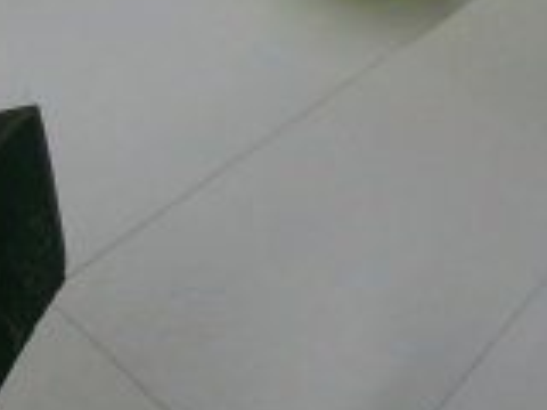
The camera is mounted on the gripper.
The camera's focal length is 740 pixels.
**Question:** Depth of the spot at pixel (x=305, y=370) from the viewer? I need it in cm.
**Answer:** 17.0 centimetres.

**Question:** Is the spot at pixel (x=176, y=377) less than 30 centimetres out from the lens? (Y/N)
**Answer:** Y.

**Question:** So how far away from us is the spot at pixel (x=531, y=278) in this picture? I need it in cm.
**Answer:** 18.7 centimetres.

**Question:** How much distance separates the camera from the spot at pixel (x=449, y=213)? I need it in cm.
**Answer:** 20.3 centimetres.

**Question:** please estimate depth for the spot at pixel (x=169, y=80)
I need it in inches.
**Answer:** 9.7 inches.

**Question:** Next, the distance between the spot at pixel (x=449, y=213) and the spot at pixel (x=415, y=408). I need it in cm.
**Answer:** 6.2 centimetres.

